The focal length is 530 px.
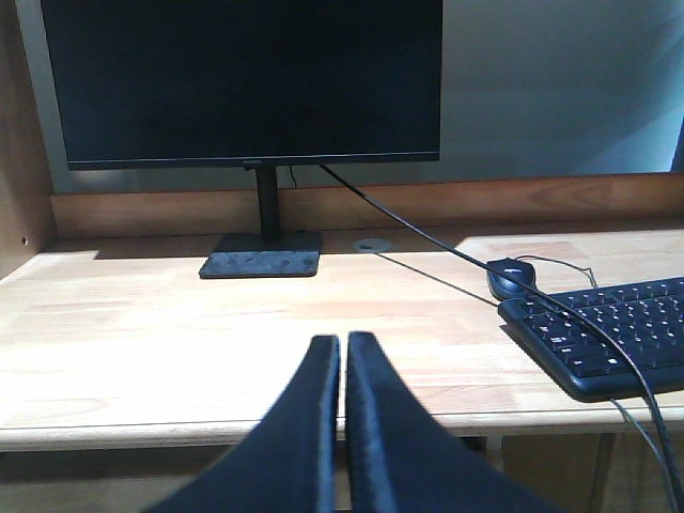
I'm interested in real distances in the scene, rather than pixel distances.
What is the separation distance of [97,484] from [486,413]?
367mm

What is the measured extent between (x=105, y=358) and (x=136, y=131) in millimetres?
329

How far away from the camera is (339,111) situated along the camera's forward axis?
743mm

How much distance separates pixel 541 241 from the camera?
872 millimetres

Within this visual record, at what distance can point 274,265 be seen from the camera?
79.1 cm

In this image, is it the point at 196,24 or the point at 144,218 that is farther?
the point at 144,218

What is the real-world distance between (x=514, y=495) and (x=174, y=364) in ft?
1.784

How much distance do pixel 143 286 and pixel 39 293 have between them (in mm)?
141

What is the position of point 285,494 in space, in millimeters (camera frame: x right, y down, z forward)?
(-7, 30, 62)

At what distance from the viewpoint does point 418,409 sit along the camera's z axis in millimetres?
87

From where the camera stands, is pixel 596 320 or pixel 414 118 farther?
pixel 414 118

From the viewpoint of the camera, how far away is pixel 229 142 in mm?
755

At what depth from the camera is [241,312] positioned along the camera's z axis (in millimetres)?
667

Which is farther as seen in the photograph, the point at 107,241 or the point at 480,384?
the point at 107,241

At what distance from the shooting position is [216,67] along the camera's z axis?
0.723 meters

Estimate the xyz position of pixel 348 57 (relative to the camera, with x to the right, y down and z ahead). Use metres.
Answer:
(0.008, -0.246, 0.721)

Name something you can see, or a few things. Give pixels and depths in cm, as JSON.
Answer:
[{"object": "worktop", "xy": [151, 354], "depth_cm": 58.1}]

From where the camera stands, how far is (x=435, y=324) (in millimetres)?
625
